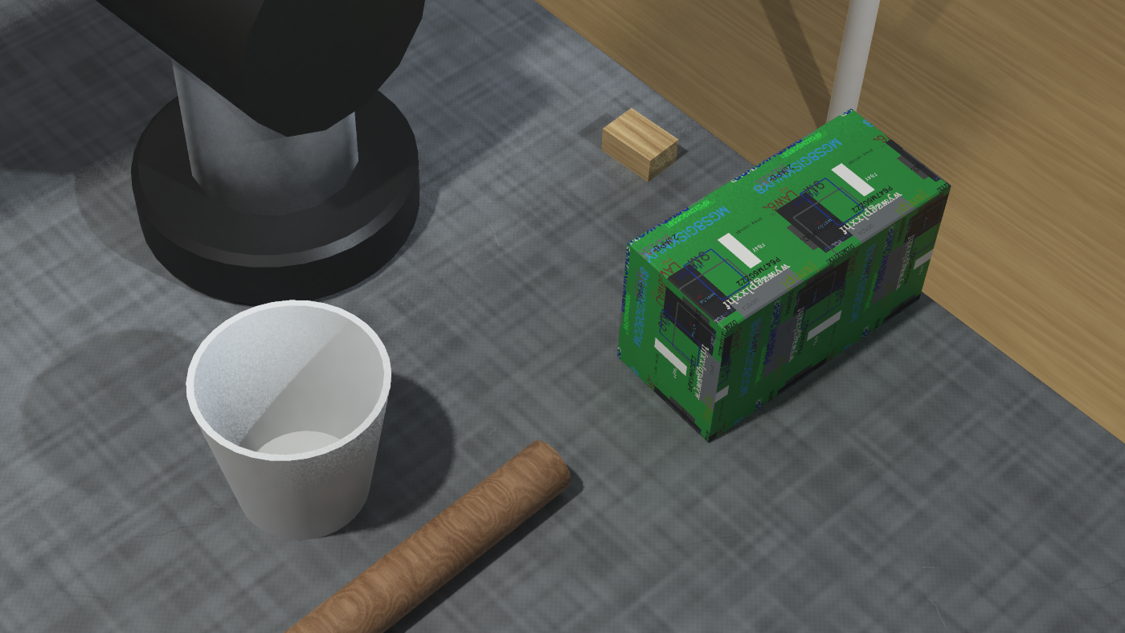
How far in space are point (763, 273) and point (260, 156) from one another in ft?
0.77

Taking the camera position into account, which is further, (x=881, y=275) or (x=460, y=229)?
(x=460, y=229)

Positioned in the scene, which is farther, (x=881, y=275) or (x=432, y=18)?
(x=432, y=18)

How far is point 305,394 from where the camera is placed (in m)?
0.80

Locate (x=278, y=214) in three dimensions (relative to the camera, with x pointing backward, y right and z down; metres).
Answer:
(-0.855, -0.134, -0.048)

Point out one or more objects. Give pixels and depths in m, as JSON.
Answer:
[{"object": "box", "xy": [778, 271], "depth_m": 0.781}]

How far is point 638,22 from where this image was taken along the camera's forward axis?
6.554 ft

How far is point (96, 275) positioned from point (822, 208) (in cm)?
34.9

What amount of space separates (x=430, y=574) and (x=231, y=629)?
8.6 cm

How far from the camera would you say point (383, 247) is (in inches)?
34.22

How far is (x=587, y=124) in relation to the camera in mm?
952

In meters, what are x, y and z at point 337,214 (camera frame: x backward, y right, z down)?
(-0.857, -0.107, -0.048)

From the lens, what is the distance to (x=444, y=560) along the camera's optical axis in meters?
0.75

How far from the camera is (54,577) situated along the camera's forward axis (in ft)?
2.51

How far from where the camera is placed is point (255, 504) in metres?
0.76

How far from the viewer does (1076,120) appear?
1.92m

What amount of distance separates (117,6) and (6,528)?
23.2 cm

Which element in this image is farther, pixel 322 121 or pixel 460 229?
pixel 460 229
